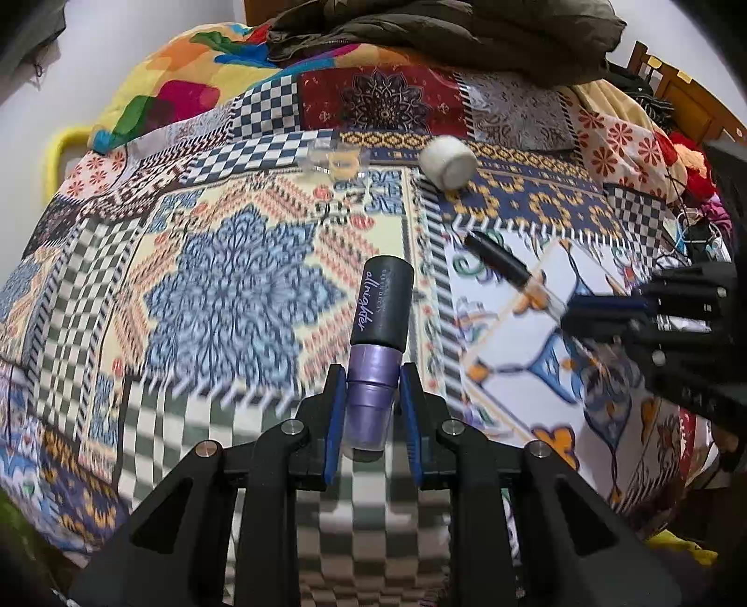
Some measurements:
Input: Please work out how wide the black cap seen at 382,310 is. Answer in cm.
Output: 2.3
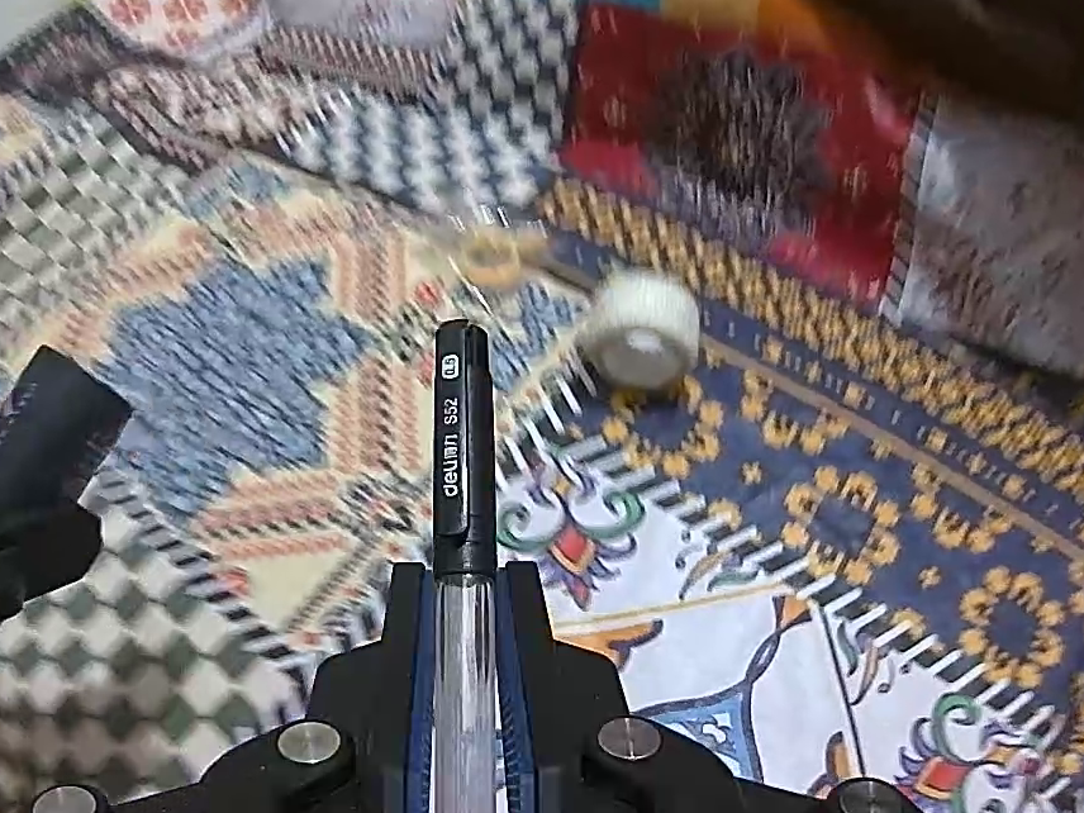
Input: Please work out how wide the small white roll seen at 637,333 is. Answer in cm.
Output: 3.9
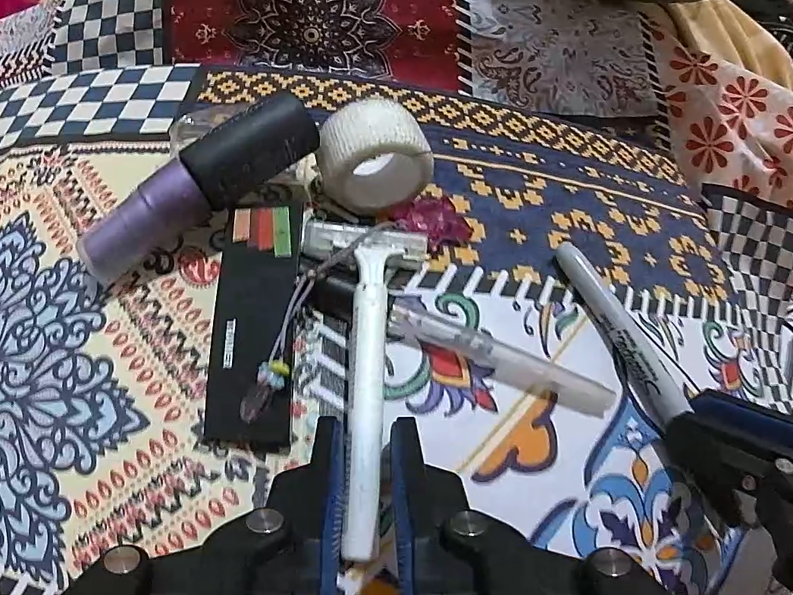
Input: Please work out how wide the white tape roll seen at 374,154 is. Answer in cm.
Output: 3.7
